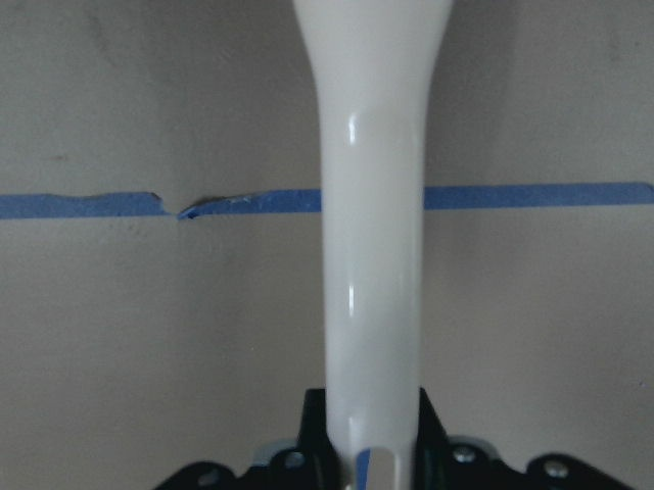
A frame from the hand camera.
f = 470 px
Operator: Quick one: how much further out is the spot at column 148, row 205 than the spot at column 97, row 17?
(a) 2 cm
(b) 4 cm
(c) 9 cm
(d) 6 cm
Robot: b
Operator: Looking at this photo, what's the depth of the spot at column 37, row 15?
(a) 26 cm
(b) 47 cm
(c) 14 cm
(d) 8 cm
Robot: c
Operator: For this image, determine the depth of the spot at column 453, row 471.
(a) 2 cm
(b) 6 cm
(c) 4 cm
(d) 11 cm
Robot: d
